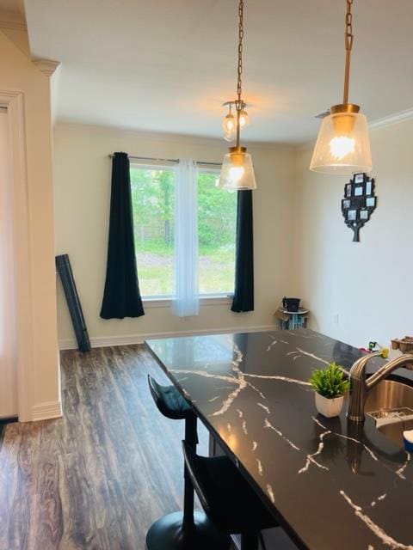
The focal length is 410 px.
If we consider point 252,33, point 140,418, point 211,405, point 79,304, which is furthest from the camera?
point 79,304

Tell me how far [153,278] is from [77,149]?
5.82 ft

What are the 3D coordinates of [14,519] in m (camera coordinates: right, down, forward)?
(-0.96, 1.22, 2.04)

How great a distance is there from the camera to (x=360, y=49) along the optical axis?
2.55m

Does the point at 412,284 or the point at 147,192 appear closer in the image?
the point at 412,284

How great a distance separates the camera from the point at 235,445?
114 centimetres

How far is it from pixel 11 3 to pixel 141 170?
2666mm

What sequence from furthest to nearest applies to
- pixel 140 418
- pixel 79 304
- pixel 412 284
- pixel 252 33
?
pixel 79 304
pixel 412 284
pixel 140 418
pixel 252 33

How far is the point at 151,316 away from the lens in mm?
5258

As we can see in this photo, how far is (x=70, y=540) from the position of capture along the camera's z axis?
1.91 m

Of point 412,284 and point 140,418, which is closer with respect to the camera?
point 140,418

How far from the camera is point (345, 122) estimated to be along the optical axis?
4.23 ft

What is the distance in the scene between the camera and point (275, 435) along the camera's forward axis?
120 centimetres

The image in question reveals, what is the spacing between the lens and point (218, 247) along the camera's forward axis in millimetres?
5512

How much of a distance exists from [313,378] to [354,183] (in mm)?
3745

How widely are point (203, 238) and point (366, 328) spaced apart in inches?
90.1

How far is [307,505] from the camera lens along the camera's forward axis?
89 cm

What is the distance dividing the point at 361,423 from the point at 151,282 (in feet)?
13.7

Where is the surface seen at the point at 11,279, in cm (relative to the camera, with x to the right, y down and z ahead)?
(-139, 3, 293)

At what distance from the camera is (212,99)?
357 centimetres

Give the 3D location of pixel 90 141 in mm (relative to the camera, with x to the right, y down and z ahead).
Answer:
(-1352, -1564, 4777)

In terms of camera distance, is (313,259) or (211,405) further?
(313,259)

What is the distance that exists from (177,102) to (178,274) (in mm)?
2176
